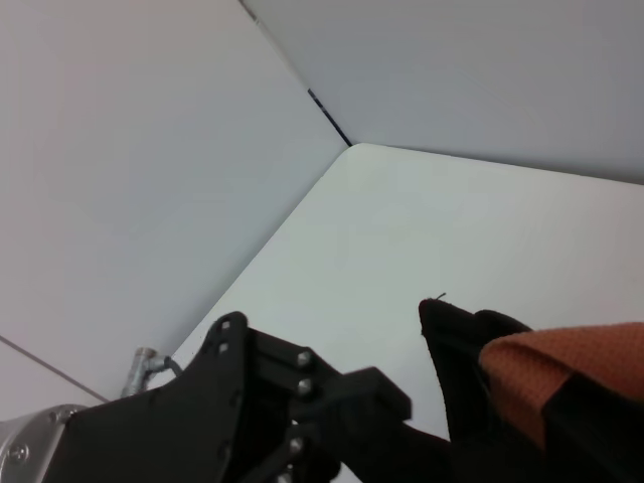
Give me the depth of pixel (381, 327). 490 mm
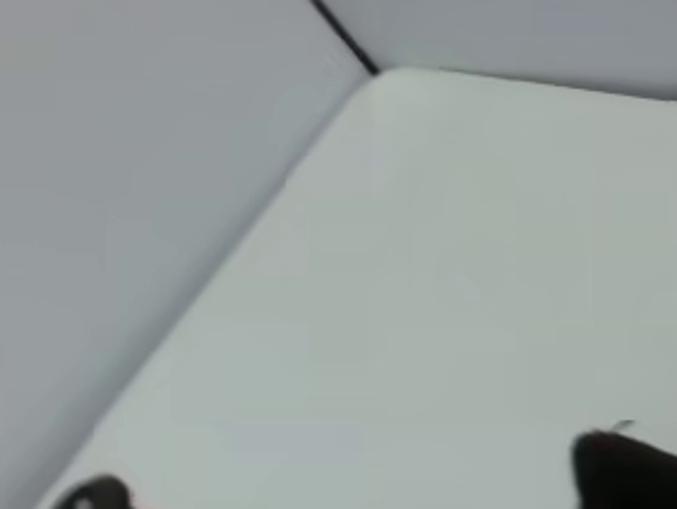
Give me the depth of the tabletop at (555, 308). 553 mm
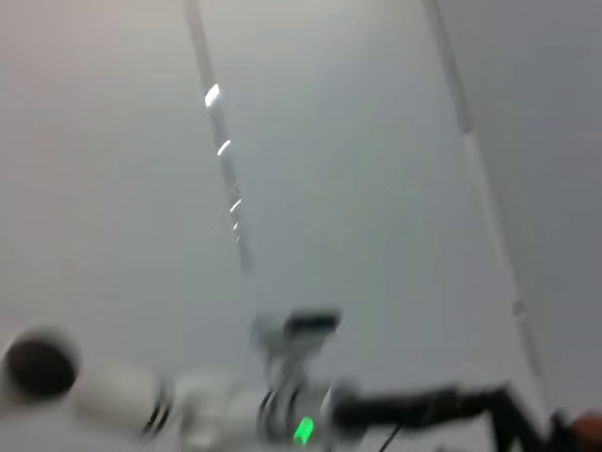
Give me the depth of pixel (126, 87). 828 mm
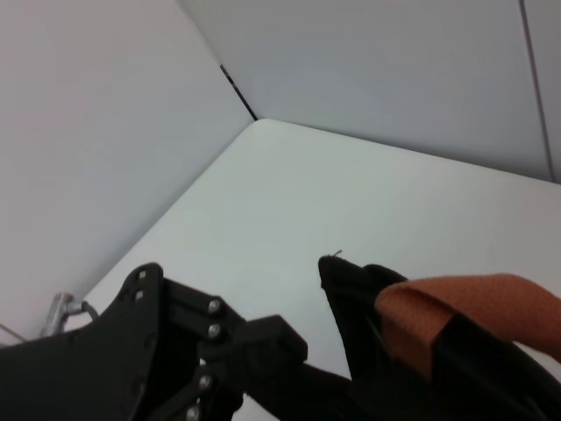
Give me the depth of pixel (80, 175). 615 mm
